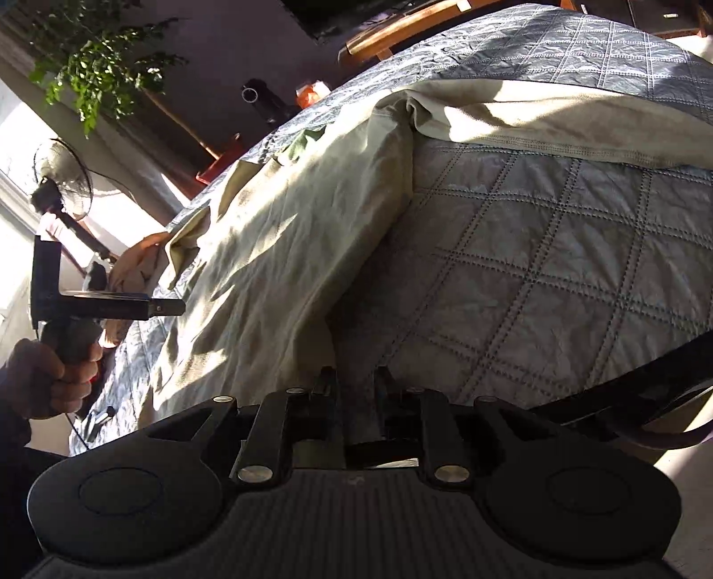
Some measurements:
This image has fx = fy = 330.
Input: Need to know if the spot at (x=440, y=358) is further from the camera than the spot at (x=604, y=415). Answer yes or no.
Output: Yes.
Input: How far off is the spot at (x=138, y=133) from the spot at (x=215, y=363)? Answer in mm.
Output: The estimated distance from the spot at (x=138, y=133) to the spot at (x=215, y=363) is 1387 mm.
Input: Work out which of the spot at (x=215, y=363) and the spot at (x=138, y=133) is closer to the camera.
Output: The nearer to the camera, of the spot at (x=215, y=363) and the spot at (x=138, y=133), is the spot at (x=215, y=363).
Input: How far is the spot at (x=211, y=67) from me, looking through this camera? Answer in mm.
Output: In camera coordinates, the spot at (x=211, y=67) has a depth of 1014 mm.
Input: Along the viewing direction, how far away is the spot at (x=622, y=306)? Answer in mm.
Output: Along the camera's viewing axis, the spot at (x=622, y=306) is 112 mm out.
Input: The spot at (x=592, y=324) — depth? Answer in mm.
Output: From where the picture was taken, the spot at (x=592, y=324) is about 118 mm away.
